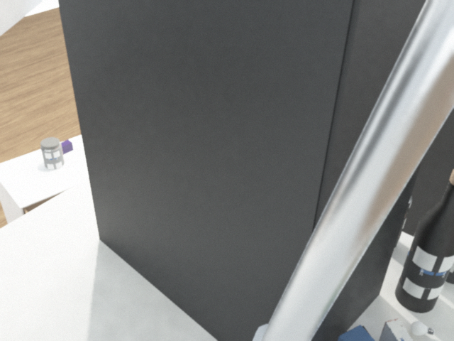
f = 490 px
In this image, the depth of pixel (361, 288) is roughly 0.840 m.
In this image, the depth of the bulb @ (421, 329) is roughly 0.876 m.
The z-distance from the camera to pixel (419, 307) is 0.922 m.
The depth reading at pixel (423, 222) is 0.847 m.
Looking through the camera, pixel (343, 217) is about 0.450 m away.
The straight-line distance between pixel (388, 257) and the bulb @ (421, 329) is 0.138 m.
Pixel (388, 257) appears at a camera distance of 0.887 m.
